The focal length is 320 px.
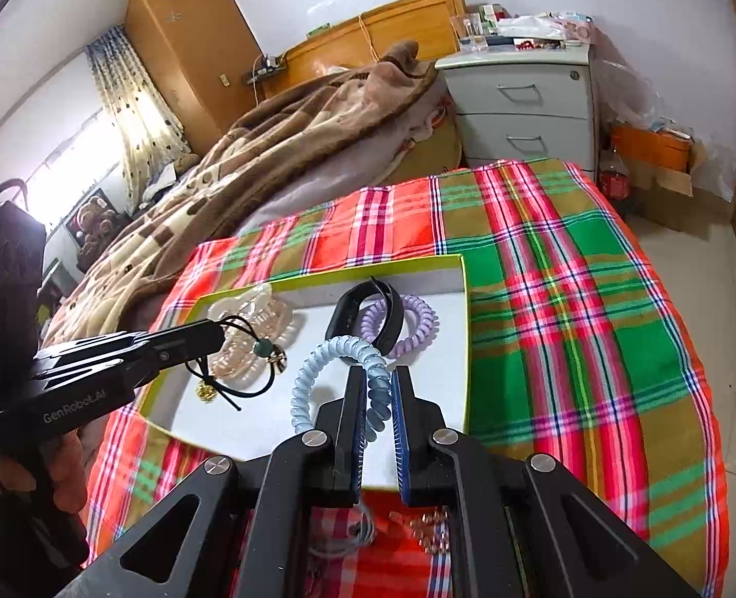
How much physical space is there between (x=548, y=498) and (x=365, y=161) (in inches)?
26.89

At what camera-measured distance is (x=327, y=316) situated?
26.2 centimetres

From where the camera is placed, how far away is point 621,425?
0.122 m

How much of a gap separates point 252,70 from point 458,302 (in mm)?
2181

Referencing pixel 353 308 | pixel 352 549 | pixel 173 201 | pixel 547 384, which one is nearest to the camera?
pixel 352 549

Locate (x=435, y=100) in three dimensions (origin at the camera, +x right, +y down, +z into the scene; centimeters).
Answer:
(19.3, -57.6, 76.8)

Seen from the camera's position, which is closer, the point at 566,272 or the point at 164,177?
the point at 566,272

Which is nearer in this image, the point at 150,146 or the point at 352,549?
the point at 352,549

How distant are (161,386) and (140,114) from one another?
2.638 meters

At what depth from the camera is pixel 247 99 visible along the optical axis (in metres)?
1.646

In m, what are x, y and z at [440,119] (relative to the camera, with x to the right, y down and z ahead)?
(0.203, -0.509, 0.775)

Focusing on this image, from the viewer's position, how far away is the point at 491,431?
0.155m

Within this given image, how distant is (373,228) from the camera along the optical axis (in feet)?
1.034

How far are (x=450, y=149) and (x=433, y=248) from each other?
0.681 meters

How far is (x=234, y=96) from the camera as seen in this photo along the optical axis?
1590 millimetres

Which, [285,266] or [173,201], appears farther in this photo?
[173,201]

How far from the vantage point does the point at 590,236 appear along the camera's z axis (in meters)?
0.207

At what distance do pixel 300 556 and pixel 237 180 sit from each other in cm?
68.1

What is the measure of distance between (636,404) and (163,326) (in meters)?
0.505

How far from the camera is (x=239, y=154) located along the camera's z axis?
3.192 feet

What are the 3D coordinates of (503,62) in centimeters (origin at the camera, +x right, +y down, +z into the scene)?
(31.7, -56.3, 54.3)

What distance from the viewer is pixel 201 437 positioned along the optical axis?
223mm

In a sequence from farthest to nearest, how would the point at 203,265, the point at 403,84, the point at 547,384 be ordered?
the point at 403,84, the point at 203,265, the point at 547,384
